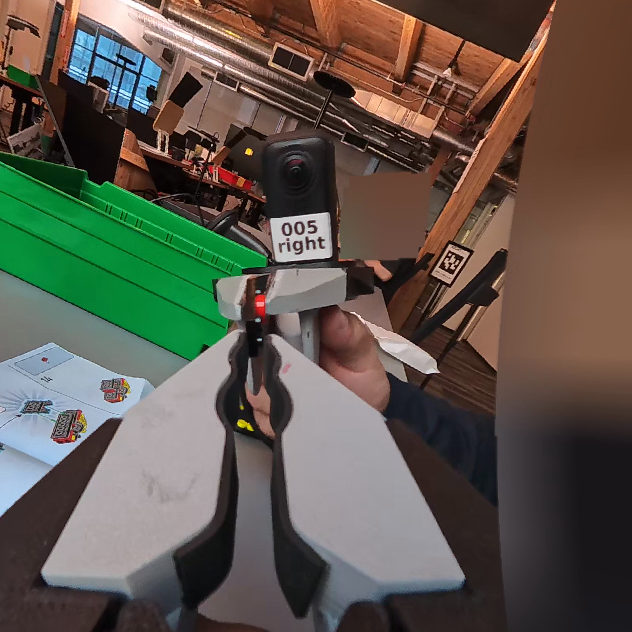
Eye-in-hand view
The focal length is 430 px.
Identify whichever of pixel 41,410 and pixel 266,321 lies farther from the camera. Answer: pixel 41,410
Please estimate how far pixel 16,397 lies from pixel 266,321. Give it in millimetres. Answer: 200 millimetres
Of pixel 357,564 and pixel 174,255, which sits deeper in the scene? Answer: pixel 174,255
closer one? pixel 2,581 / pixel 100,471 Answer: pixel 2,581
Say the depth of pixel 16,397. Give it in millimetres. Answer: 247 millimetres
